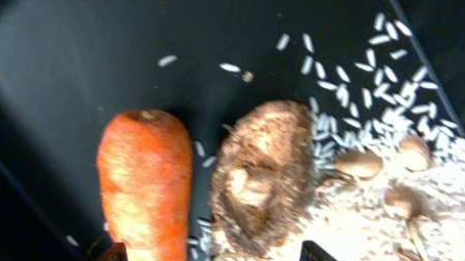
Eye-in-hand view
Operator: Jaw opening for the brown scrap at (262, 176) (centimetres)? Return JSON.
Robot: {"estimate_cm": 3.6}
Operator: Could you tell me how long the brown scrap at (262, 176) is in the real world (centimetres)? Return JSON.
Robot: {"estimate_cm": 5.6}
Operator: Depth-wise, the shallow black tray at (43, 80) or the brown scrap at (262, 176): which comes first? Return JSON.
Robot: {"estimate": "brown scrap"}
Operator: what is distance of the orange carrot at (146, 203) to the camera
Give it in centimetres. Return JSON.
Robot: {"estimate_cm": 10.7}
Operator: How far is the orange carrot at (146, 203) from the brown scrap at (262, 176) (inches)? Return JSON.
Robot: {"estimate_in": 1.5}
